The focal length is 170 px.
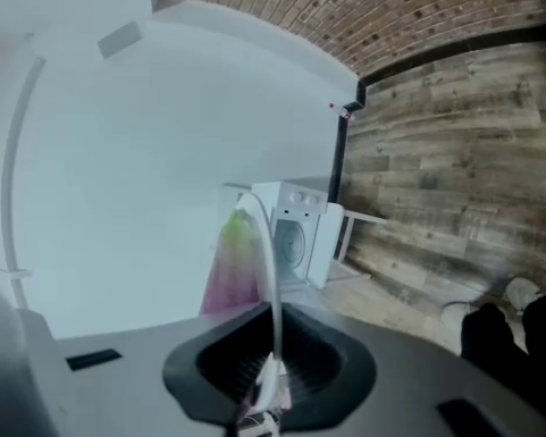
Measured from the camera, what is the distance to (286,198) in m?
0.623

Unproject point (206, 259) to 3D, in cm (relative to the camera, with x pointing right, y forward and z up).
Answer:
(-36.6, 89.2, -22.4)

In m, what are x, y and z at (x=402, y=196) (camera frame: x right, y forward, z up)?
(0.698, 0.786, 0.113)

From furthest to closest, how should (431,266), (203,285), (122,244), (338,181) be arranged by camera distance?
(338,181)
(203,285)
(122,244)
(431,266)

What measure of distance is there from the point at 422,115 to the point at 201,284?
156.0cm

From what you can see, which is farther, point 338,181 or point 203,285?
point 338,181

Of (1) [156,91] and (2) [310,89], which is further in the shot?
(2) [310,89]

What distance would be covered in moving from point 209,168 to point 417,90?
1.268 metres

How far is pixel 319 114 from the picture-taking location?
3.358ft

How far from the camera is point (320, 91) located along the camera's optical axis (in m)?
0.930

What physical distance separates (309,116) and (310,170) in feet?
1.190

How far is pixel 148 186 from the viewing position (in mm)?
713

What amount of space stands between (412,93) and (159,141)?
1.415 m

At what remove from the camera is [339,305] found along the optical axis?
3.525 feet

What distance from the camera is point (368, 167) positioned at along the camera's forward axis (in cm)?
99.4

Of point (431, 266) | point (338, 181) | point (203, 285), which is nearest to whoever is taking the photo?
point (431, 266)

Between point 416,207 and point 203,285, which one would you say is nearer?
point 416,207

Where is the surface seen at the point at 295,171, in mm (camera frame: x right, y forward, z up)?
(140, 1026, 288)

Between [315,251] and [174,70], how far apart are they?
1152mm

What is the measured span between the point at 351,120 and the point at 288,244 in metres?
1.053

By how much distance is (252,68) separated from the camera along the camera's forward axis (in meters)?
0.790

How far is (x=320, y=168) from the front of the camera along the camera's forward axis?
110.0cm

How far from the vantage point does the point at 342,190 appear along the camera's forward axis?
3.888 feet
